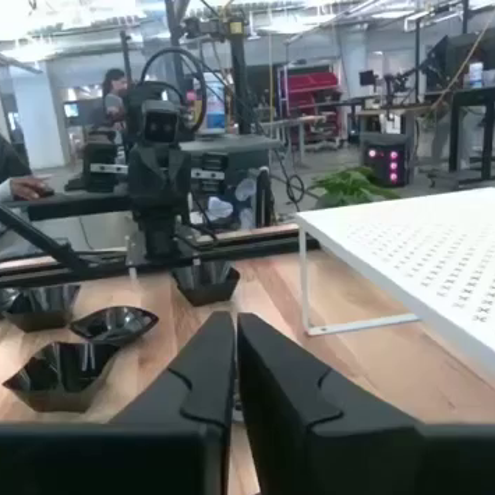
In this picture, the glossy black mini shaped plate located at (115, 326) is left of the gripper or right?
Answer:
Left.
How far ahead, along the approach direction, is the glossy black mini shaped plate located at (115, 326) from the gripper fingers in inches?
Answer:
14.4 inches.
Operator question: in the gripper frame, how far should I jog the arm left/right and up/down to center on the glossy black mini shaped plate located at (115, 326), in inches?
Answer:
Left: 3.9 inches, down: 8.2 inches.
